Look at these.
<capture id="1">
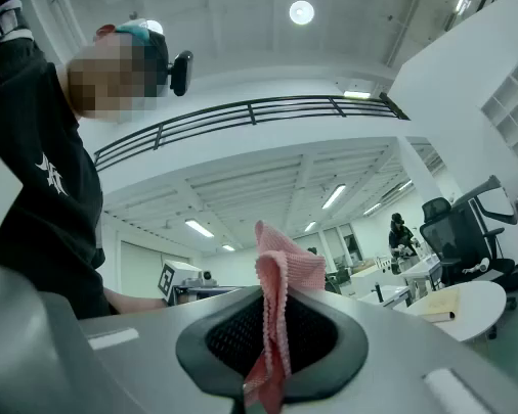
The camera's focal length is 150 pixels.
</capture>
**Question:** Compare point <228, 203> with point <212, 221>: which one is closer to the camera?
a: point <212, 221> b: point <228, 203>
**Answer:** b

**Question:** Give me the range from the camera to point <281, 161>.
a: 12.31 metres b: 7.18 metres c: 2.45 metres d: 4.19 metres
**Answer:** c

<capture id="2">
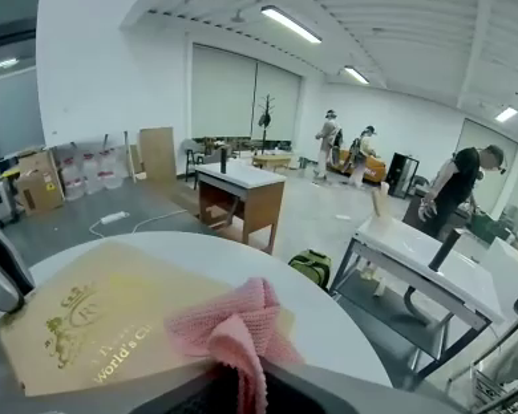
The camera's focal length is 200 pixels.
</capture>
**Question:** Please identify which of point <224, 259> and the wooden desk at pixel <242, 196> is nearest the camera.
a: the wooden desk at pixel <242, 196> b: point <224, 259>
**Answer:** b

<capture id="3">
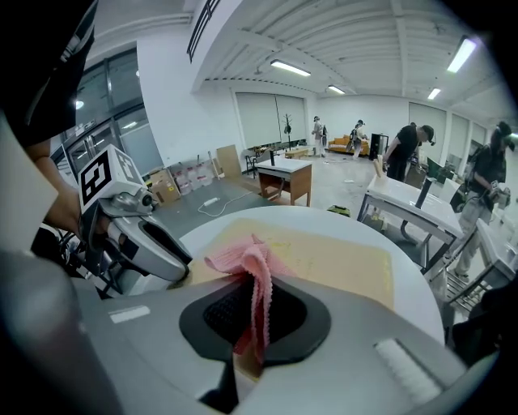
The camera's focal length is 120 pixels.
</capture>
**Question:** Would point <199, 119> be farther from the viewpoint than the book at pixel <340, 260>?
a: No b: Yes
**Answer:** b

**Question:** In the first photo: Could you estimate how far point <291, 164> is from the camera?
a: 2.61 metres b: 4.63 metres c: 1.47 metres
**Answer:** a

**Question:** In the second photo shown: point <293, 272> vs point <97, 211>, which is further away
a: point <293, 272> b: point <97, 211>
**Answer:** b

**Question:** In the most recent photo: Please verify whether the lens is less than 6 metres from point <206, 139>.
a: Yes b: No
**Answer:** a

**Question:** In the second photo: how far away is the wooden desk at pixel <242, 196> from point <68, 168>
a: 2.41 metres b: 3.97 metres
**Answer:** a

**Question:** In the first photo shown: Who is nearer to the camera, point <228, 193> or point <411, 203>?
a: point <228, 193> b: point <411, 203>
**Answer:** a

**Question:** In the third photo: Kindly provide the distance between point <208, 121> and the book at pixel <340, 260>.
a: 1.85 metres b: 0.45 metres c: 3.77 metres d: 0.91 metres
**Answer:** c

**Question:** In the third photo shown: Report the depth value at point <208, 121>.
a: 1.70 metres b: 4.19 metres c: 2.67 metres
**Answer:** c

